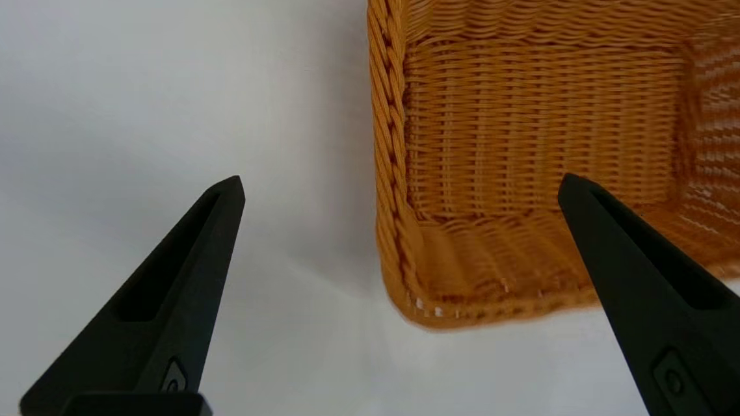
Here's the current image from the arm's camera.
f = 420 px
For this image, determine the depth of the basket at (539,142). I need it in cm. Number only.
28.4

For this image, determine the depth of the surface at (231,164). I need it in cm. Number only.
26.4

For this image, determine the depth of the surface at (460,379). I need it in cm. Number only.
32.0

